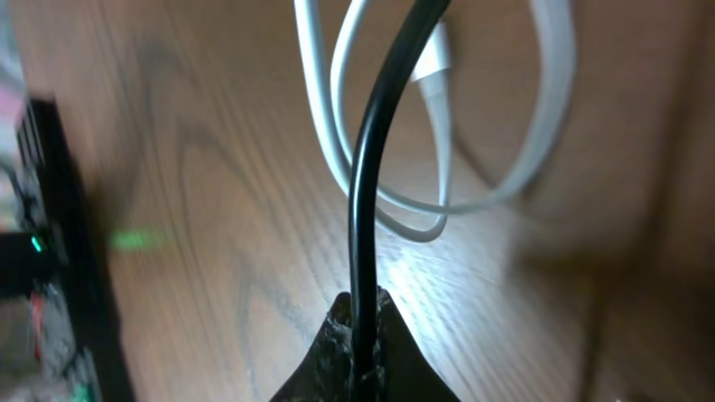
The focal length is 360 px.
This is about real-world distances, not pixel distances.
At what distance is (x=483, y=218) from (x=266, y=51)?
0.494ft

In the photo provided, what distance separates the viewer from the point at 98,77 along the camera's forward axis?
0.341m

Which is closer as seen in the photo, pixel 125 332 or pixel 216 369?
pixel 216 369

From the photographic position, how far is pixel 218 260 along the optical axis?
0.222 metres

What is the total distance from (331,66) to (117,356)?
287 mm

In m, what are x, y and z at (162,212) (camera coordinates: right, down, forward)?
(-0.140, 0.010, 0.264)

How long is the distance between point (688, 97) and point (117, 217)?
36.2cm

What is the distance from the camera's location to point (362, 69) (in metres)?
0.165

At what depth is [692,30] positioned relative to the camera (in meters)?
0.101

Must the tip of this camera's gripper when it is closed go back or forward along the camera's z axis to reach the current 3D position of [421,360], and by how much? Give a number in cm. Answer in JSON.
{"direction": "back", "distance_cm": 2.9}

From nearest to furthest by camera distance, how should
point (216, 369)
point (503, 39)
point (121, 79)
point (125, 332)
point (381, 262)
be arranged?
point (503, 39) < point (381, 262) < point (216, 369) < point (125, 332) < point (121, 79)

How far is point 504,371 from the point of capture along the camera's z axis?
126mm

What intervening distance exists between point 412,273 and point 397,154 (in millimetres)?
49

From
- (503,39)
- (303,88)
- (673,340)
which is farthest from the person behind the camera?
(303,88)

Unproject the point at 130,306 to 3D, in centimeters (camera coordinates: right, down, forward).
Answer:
(-17.9, 8.6, 28.7)

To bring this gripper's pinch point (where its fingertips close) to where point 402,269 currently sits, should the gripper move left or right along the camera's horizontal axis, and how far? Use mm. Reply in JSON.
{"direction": "right", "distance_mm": 20}

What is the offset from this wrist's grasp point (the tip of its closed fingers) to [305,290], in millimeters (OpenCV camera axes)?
(-24, 11, 86)

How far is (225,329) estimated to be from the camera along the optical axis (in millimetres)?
216

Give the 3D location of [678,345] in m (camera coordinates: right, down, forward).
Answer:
(0.090, 0.041, 0.100)

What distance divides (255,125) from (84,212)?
25.4 cm

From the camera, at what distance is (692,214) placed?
0.326 feet

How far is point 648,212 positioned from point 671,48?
0.156 feet

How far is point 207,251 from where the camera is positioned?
230 millimetres

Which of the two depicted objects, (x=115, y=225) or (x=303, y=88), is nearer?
(x=303, y=88)

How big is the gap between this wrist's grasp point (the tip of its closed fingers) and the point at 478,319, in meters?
0.059

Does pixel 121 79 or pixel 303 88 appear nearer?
pixel 303 88

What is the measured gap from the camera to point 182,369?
24.1 centimetres
